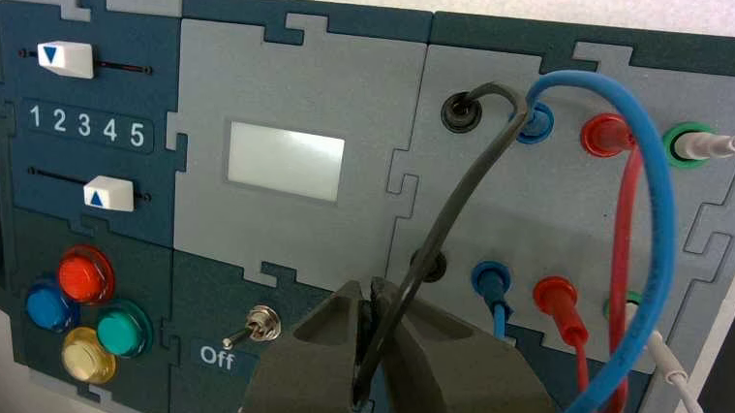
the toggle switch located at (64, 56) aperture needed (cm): 1.4
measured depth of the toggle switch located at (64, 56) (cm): 16.9
